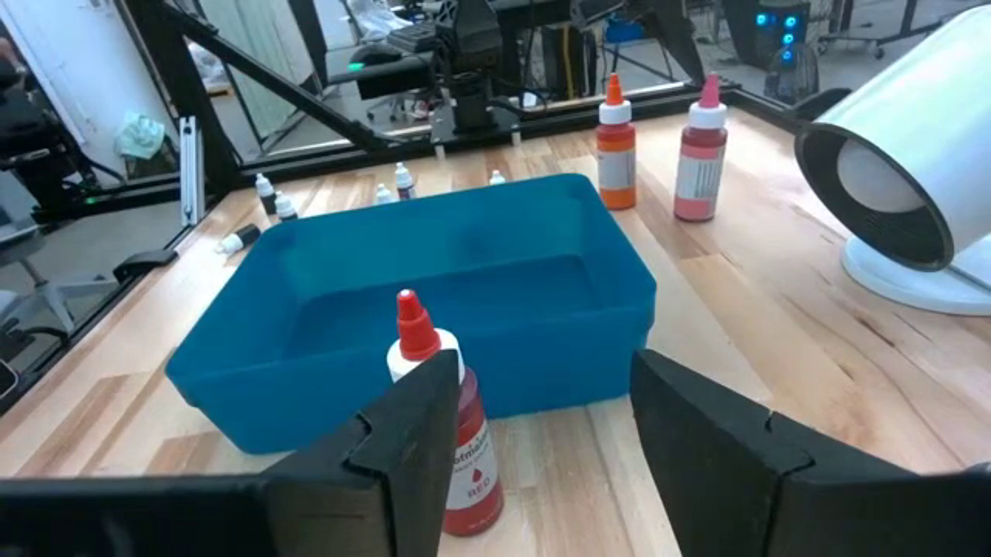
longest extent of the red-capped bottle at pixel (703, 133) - 0.12 m
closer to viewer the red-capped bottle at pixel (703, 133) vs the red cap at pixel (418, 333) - the red cap
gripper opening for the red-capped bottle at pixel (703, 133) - 0.03 m
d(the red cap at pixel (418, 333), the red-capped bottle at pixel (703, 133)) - 0.33 m
